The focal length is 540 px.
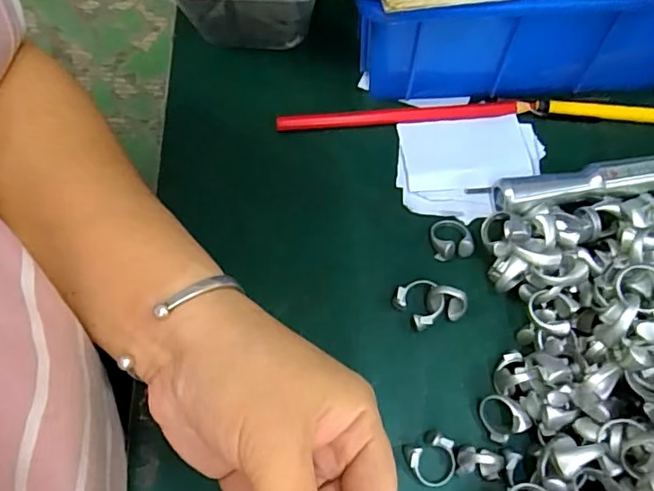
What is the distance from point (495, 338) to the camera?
0.949 feet

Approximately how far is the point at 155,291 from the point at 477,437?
0.17 meters

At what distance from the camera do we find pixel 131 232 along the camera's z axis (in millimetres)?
221

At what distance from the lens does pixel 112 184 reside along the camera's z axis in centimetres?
23.8

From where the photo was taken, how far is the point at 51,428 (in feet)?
0.59

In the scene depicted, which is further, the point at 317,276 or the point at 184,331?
the point at 317,276

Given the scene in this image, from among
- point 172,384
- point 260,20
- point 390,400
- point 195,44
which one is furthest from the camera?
point 195,44

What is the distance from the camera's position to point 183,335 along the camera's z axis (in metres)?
0.20

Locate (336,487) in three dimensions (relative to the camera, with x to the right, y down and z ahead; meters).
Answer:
(0.004, 0.093, 0.206)

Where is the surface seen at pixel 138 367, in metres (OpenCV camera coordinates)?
(-0.075, 0.049, 0.215)

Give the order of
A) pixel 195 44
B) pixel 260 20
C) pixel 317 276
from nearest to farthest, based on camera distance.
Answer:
pixel 317 276 → pixel 260 20 → pixel 195 44

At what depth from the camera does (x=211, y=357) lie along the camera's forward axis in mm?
192

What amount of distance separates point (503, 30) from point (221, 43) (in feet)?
0.62

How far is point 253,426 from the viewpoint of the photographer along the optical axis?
0.18m

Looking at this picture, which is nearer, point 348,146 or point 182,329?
point 182,329

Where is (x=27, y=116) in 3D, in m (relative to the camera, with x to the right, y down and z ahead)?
(-0.134, -0.058, 0.240)

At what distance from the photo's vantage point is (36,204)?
231 millimetres

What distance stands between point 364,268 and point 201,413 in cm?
14.7

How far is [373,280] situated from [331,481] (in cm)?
12.5

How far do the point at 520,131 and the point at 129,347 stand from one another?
0.26m

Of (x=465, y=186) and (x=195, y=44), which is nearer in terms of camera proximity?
(x=465, y=186)

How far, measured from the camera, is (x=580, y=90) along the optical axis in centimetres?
34.9

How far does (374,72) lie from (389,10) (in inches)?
2.58
